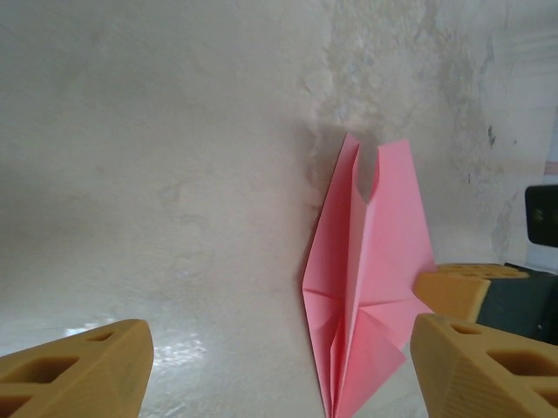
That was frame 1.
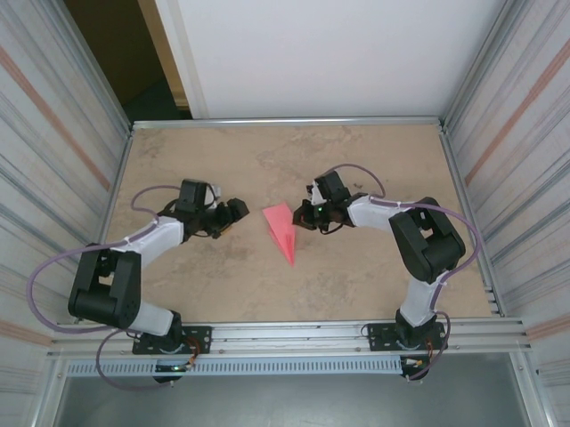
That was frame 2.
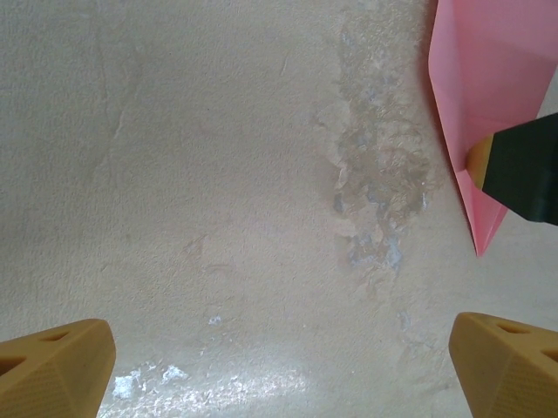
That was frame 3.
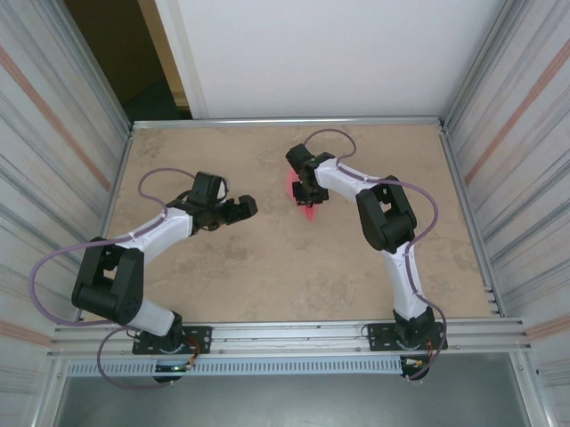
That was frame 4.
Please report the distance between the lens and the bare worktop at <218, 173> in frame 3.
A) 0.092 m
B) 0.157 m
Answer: B
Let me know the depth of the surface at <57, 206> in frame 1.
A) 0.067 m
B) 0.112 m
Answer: B
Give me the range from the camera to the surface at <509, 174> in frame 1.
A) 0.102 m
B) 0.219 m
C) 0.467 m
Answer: C
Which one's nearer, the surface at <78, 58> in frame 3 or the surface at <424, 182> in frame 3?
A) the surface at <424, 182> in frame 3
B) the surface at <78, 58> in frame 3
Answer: B
